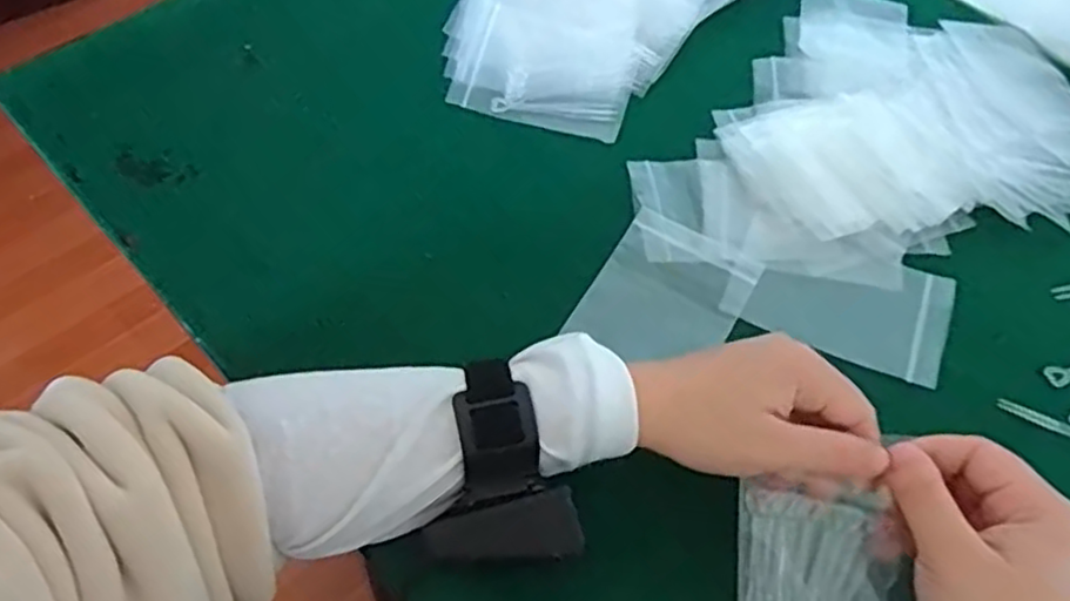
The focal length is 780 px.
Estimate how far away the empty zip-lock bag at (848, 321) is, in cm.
46.7
